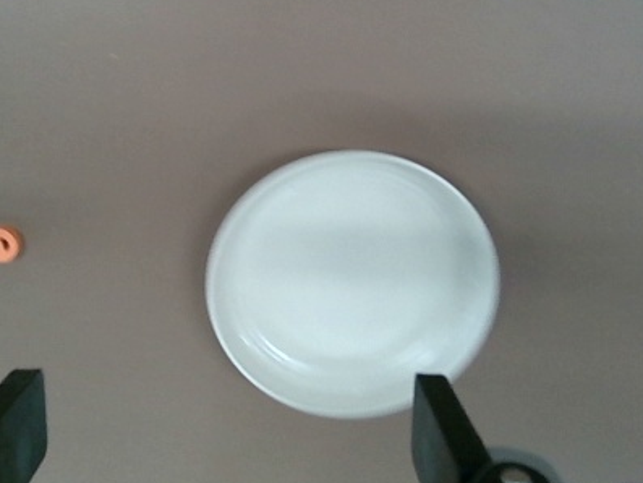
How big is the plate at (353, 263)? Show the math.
Actual span ≈ 19.9 cm
Edges: (206, 284), (498, 284)
Apparent span = 498 - 206 = 292 px
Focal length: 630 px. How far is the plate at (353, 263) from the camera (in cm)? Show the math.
Distance from the camera = focal length × actual span / apparent span = 630 × 19.9 / 292 = 42.9 cm
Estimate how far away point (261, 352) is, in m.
0.455
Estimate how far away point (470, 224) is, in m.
0.420
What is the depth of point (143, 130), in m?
0.424
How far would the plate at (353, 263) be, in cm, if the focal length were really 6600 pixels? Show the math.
Distance from the camera = focal length × actual span / apparent span = 6600 × 19.9 / 292 = 449.8 cm
